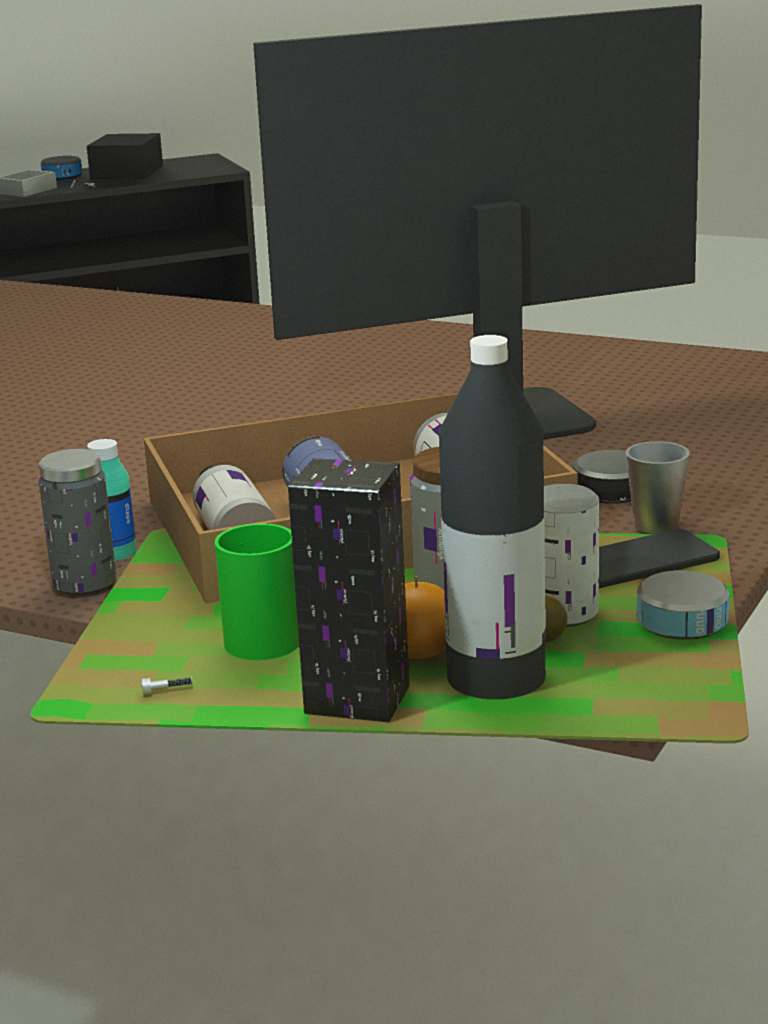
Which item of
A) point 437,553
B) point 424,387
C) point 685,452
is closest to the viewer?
point 437,553

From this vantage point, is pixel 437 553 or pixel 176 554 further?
pixel 176 554

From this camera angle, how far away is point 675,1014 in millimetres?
2235

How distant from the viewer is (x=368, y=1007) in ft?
7.466

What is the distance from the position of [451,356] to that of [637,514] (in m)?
0.682

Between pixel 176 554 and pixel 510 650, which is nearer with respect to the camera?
pixel 510 650

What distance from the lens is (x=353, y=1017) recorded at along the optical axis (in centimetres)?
225.8

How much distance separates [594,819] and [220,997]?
678 mm

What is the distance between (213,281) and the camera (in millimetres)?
3870

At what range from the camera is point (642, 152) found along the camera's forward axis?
209.7cm

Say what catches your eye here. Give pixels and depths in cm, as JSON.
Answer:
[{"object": "cup", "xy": [657, 484], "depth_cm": 178.2}, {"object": "mug", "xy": [257, 591], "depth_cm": 155.6}]

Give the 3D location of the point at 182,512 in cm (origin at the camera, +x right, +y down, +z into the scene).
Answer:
(-20.5, 0.1, 175.1)

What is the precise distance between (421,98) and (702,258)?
4023 mm

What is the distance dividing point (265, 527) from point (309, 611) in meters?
0.184

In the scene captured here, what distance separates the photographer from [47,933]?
2.459 meters

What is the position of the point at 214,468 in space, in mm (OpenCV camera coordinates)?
(-183, -47, 1857)

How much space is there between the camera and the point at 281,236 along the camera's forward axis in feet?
6.524

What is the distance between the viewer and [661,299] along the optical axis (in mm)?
5400
